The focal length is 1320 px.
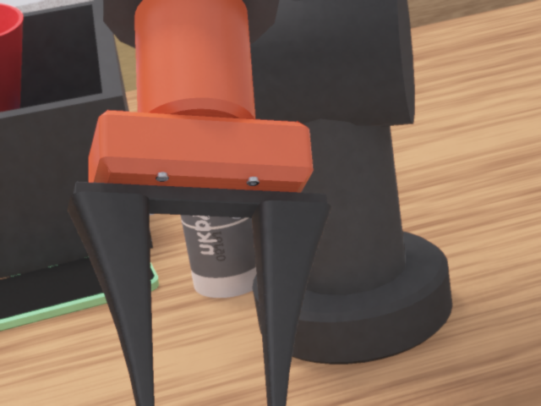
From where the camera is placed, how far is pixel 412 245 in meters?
0.834

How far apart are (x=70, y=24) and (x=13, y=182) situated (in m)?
0.293

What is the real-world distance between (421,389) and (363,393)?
0.033m

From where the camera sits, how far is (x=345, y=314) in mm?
767

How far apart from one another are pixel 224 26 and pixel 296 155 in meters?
0.059

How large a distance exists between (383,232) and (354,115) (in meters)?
0.080

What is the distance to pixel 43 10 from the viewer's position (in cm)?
119.3

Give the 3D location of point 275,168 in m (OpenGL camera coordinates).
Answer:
(0.002, 0.013, -0.489)

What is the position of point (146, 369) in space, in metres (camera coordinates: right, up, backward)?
(-0.043, -0.057, -0.455)

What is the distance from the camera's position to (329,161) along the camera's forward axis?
0.753 m

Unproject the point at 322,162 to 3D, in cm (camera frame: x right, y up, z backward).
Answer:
(3.0, 2.3, -75.4)

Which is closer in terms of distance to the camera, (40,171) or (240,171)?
(240,171)

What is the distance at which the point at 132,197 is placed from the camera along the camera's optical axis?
1.569 ft

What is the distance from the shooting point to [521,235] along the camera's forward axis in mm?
904

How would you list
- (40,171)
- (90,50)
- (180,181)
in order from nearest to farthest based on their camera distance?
(180,181) < (40,171) < (90,50)

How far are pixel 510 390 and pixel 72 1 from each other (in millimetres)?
4878

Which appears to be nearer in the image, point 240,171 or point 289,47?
point 240,171

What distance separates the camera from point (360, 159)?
75.6cm

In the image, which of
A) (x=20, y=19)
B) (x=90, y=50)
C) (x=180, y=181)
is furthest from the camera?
(x=90, y=50)

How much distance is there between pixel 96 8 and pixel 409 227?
1.288ft

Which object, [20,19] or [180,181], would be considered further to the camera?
[20,19]

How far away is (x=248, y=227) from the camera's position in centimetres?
87.3

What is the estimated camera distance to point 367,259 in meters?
0.779
